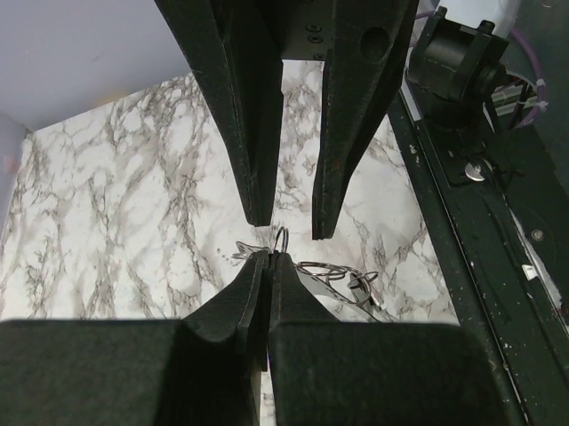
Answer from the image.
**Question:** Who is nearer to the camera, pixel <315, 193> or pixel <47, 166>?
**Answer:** Pixel <315, 193>.

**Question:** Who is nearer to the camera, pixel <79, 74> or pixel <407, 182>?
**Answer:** Pixel <407, 182>.

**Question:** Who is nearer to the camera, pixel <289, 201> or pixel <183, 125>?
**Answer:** Pixel <289, 201>.

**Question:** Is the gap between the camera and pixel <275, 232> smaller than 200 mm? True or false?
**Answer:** False.

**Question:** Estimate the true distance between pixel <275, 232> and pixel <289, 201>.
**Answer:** 49 mm.

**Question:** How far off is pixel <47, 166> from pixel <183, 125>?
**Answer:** 303 mm.

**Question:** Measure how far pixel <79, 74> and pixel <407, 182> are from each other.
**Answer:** 638 mm.

